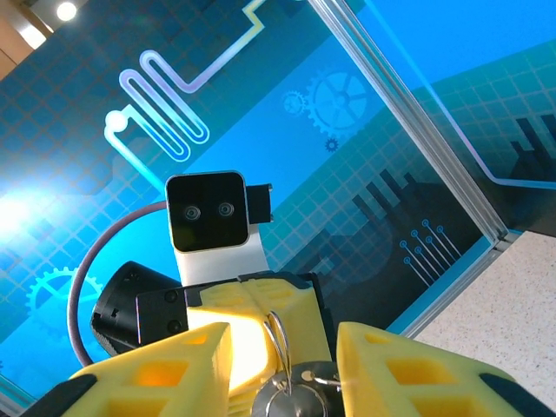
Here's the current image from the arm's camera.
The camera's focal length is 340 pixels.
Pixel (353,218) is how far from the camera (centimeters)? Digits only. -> 78.2
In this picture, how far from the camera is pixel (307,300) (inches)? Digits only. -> 5.1
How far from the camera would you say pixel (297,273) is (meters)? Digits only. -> 0.780
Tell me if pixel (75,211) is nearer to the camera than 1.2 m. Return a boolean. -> True
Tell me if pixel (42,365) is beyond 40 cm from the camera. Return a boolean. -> True
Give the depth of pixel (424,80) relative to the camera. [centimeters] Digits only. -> 66.0
